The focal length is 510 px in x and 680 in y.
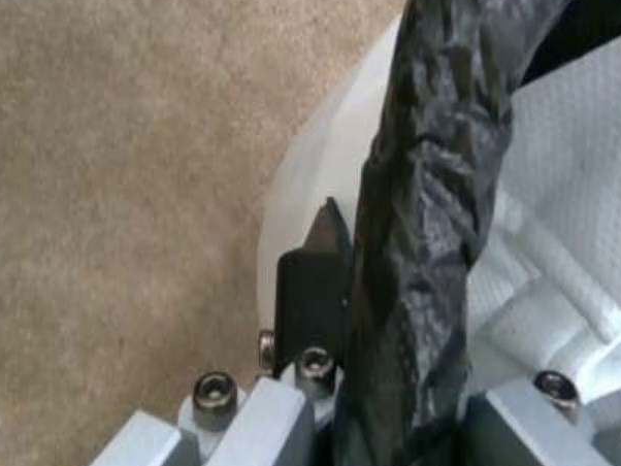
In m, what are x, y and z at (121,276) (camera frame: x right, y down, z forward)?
(-0.151, 0.026, 0.398)

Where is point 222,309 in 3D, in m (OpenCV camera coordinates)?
(-0.074, 0.049, 0.421)

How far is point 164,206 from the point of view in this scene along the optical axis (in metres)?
0.426

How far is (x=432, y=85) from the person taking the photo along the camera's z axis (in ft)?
0.266

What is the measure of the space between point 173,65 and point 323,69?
0.505ft

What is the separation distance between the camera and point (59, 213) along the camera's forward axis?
39.3cm

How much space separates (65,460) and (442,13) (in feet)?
1.193

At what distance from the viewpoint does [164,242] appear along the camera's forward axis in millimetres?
417

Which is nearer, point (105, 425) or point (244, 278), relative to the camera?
point (105, 425)

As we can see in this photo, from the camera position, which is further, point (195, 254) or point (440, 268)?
point (195, 254)

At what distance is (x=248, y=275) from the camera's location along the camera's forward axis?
1.433 ft

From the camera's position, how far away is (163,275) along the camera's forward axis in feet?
1.347

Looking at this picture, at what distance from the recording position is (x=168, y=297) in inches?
16.01

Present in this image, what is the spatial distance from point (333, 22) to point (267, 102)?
0.387ft

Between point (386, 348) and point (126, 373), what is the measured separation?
34.4 cm

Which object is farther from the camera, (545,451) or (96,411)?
(96,411)

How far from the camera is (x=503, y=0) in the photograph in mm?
81

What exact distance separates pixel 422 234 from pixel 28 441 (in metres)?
0.361

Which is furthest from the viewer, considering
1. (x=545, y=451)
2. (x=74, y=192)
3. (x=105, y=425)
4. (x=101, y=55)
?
(x=101, y=55)

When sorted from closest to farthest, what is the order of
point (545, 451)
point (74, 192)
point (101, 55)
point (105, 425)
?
point (545, 451), point (105, 425), point (74, 192), point (101, 55)

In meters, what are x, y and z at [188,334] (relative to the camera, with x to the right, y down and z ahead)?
(-0.099, 0.062, 0.405)

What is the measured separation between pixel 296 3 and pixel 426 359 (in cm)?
50.0

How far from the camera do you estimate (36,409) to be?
1.157 feet
